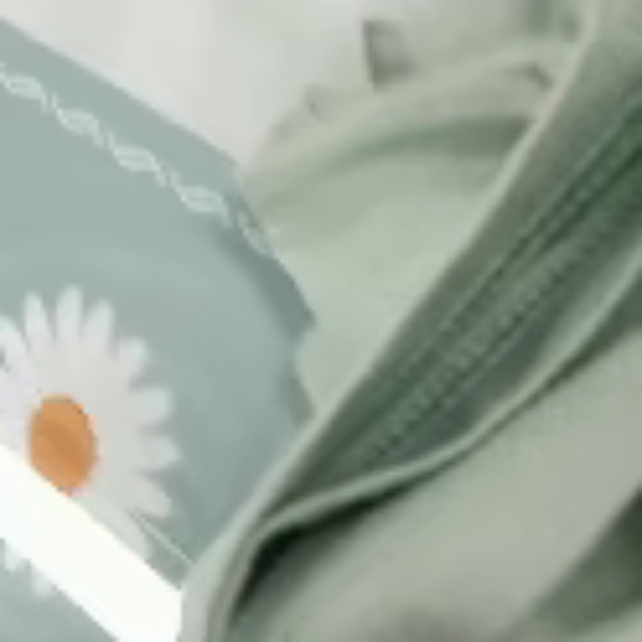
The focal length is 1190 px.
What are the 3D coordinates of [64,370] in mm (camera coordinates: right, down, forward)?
(-103, 20, 473)

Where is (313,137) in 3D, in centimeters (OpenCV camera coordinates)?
(-0.3, -6.0, 39.9)

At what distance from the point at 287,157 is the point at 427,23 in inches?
2.42

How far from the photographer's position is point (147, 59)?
44.7cm

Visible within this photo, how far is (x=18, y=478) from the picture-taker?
0.490 metres

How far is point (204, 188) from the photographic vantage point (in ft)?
1.410

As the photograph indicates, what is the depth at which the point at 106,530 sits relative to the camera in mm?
459

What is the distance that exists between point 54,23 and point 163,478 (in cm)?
18.6

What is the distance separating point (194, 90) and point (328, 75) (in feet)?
0.190

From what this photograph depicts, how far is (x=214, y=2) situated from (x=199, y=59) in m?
0.020

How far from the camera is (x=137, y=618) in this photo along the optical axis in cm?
44.9

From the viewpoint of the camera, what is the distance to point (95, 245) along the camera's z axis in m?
0.462

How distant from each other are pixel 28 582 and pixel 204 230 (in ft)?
0.569

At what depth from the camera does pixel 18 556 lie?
49.0cm

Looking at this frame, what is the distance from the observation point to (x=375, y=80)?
0.391m

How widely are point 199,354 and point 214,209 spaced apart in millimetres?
52

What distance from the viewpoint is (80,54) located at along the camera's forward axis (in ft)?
1.533

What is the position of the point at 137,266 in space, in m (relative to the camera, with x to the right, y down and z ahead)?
(-0.070, -0.021, 0.449)
